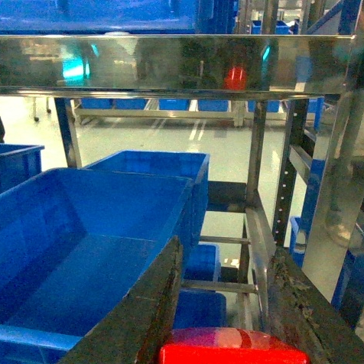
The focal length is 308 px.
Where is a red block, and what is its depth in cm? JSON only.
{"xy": [232, 347], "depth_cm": 6.6}
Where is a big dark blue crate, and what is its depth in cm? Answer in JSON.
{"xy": [56, 245], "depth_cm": 67.4}
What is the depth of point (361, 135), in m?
0.230
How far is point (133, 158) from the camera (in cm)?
104.1
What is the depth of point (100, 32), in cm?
26.5
